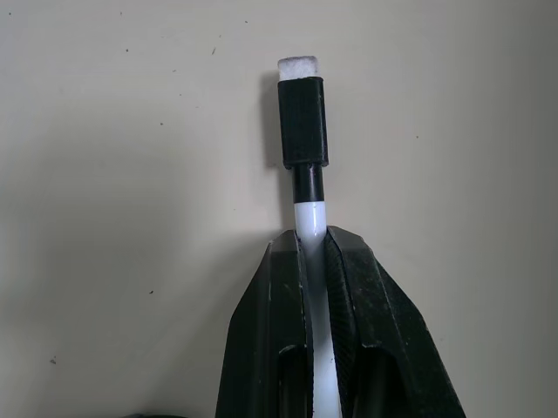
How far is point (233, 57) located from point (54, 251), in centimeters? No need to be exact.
My estimate is 9 cm.

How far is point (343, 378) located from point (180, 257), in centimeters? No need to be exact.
My estimate is 6 cm.

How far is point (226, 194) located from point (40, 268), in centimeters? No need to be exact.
My estimate is 7 cm.

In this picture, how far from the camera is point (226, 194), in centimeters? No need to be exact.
Close to 11 cm.

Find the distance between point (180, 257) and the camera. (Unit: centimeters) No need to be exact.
I'd estimate 11 cm.

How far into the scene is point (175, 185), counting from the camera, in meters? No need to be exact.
Looks like 0.11 m.

